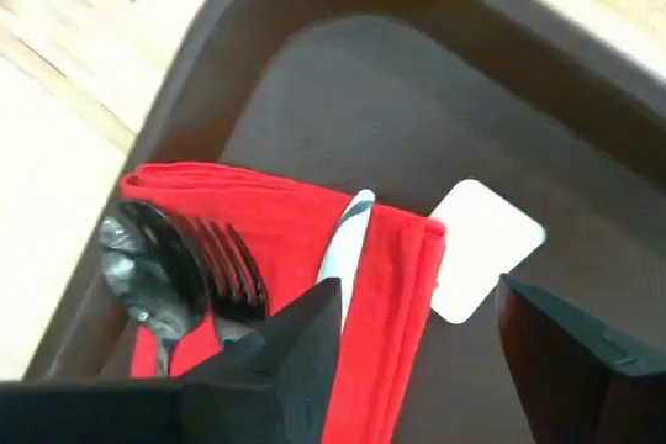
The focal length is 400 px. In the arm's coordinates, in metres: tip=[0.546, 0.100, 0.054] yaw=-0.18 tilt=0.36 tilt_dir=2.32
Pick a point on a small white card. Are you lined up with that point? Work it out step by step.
Small white card: at (479, 252)
Spot straight below the gripper: (439, 259)
Offset right in the picture ≈ 0.014 m
Offset up in the picture ≈ 0.002 m
Picture right, in the arm's axes = (cos(yaw), sin(yaw)) = (cos(-0.18), sin(-0.18)) = (0.984, -0.179)
Picture up, in the arm's axes = (-sin(yaw), cos(yaw)) = (0.179, 0.984)
Move = offset right × picture right + offset up × picture up = 0.014 × (0.984, -0.179) + 0.002 × (0.179, 0.984) = (0.014, -0.001) m
Target = tip + move = (0.546, 0.100) + (0.014, -0.001) = (0.560, 0.099) m
Distance to move = √(0.014² + (-0.001)²) = 0.014 m
Lined up (within 0.02 m)? 0.014 < 0.02, so yes
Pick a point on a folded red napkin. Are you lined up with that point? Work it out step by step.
Folded red napkin: at (385, 296)
Spot straight below the gripper: (439, 259)
Offset right in the picture ≈ -0.019 m
Offset up in the picture ≈ -0.016 m
Picture right, in the arm's axes = (cos(yaw), sin(yaw)) = (cos(-0.18), sin(-0.18)) = (0.984, -0.179)
Picture up, in the arm's axes = (-sin(yaw), cos(yaw)) = (0.179, 0.984)
Move = offset right × picture right + offset up × picture up = -0.019 × (0.984, -0.179) + (-0.016) × (0.179, 0.984) = (-0.022, -0.012) m
Target = tip + move = (0.546, 0.100) + (-0.022, -0.012) = (0.524, 0.088) m
Distance to move = √((-0.022)² + (-0.012)²) = 0.025 m
Lined up (within 0.02 m)? 0.025 ≥ 0.02, so no
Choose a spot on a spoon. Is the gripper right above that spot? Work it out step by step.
Spoon: at (144, 267)
Spot straight below the gripper: (439, 259)
Offset right in the picture ≈ -0.114 m
Offset up in the picture ≈ -0.009 m
Picture right, in the arm's axes = (cos(yaw), sin(yaw)) = (cos(-0.18), sin(-0.18)) = (0.984, -0.179)
Picture up, in the arm's axes = (-sin(yaw), cos(yaw)) = (0.179, 0.984)
Move = offset right × picture right + offset up × picture up = -0.114 × (0.984, -0.179) + (-0.009) × (0.179, 0.984) = (-0.114, 0.012) m
Target = tip + move = (0.546, 0.100) + (-0.114, 0.012) = (0.432, 0.112) m
Distance to move = √((-0.114)² + 0.012²) = 0.115 m
Lined up (within 0.02 m)? 0.115 ≥ 0.02, so no
